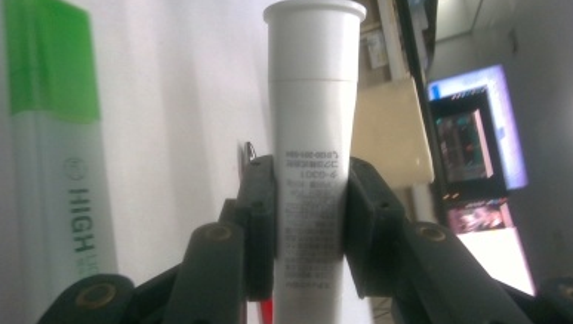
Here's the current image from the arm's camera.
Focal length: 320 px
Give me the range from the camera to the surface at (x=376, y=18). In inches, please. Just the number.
56.7
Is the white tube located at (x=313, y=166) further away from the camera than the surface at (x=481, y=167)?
No
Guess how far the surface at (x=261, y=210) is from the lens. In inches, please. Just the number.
2.9
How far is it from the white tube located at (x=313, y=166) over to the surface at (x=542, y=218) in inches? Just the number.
137.5
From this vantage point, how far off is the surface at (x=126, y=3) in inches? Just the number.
5.7
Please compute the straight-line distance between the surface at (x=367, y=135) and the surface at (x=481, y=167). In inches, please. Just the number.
55.9
